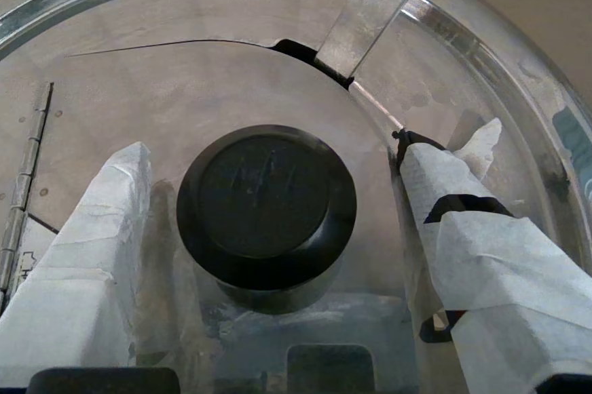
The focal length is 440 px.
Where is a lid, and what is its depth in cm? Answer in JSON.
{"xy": [238, 83], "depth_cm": 15.6}
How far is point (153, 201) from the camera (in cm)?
13.2
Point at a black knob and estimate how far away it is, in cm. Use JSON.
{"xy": [267, 200], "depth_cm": 10.5}
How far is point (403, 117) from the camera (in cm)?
14.1
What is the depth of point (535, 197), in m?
0.124
